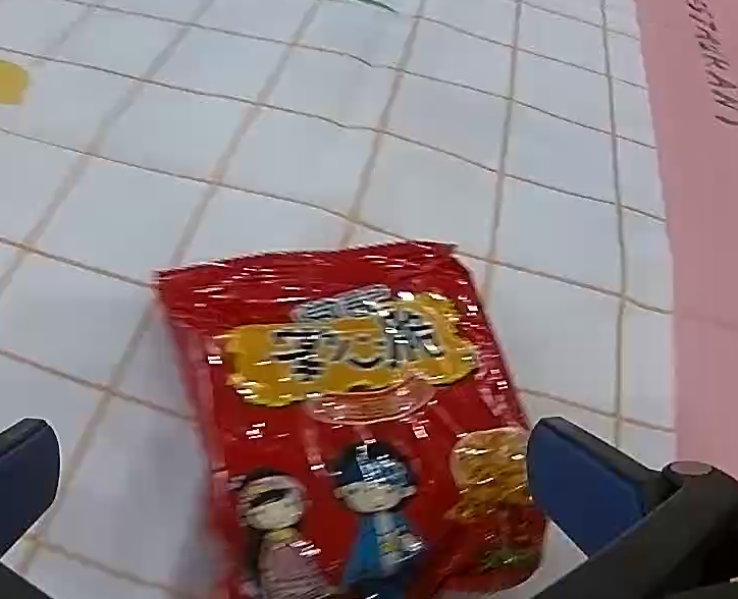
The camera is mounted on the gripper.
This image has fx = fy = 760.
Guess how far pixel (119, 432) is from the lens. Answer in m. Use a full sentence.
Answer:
From where the picture was taken, pixel (119, 432) is about 0.194 metres away.
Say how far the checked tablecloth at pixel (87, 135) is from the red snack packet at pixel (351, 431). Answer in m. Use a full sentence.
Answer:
The distance separating the checked tablecloth at pixel (87, 135) and the red snack packet at pixel (351, 431) is roughly 0.157 metres.
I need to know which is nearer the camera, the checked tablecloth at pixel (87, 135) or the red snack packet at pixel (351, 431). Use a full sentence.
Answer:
Looking at the checked tablecloth at pixel (87, 135) and the red snack packet at pixel (351, 431), what sits nearer the lens is the red snack packet.
